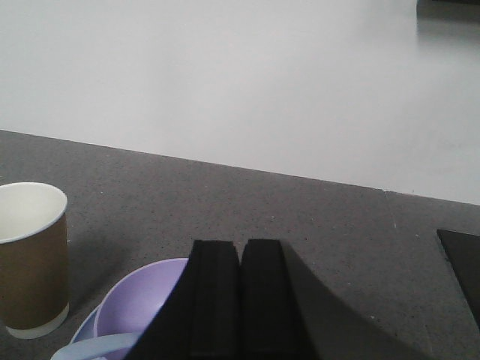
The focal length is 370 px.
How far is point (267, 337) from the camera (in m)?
0.075
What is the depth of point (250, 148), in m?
0.678
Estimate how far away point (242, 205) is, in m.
0.584
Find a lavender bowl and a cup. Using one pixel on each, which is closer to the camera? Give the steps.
Lavender bowl: pixel (136, 299), depth ≈ 36.1 cm
Cup: pixel (34, 259), depth ≈ 31.5 cm
Depths: 31.5 < 36.1
Closer: cup
